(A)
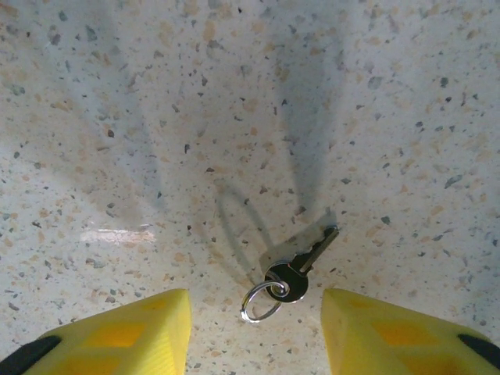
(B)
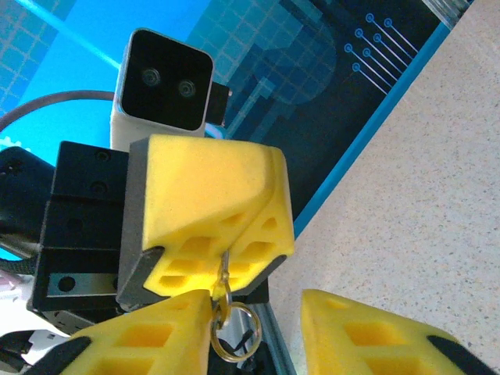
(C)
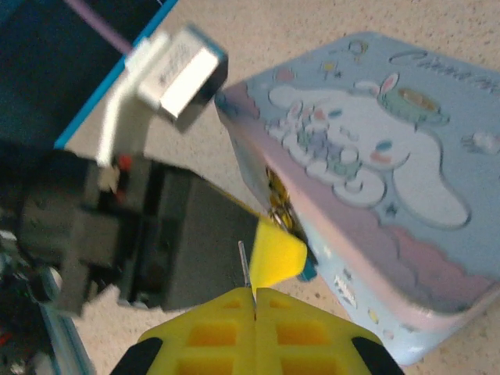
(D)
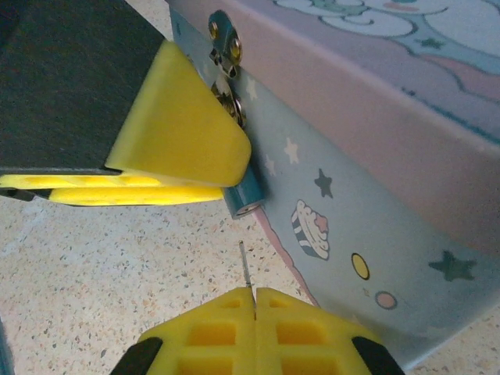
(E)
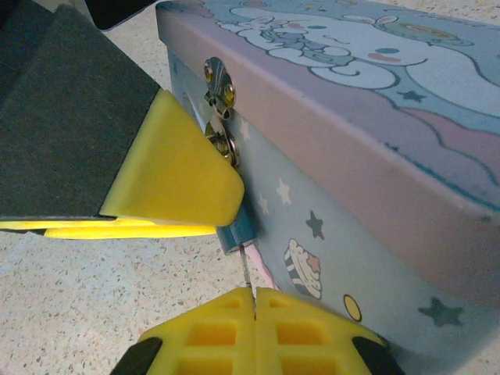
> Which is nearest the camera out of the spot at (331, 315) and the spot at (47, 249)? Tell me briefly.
That would be the spot at (331, 315).
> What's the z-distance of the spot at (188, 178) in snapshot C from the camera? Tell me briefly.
5in.
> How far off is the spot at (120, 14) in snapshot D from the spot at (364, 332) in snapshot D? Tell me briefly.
I get 4in.
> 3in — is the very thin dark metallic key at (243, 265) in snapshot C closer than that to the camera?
No
